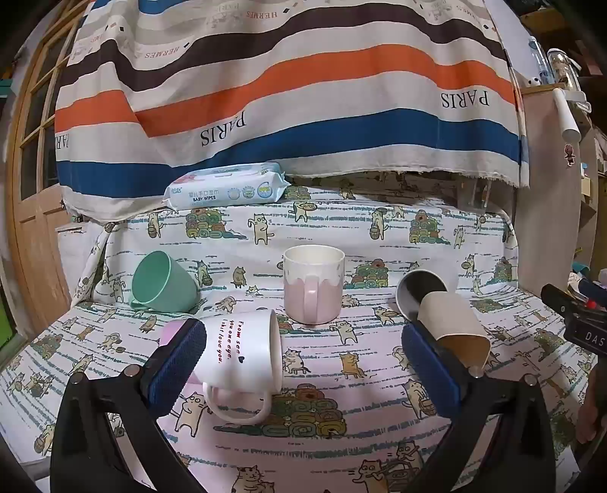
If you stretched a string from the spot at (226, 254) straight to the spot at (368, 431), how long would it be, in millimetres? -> 330 mm
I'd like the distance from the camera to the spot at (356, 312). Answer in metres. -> 0.338 m
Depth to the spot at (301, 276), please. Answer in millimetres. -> 284 mm
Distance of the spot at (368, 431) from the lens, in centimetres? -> 14.6 cm
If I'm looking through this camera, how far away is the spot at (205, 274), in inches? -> 15.2 in
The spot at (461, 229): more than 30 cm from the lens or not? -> yes
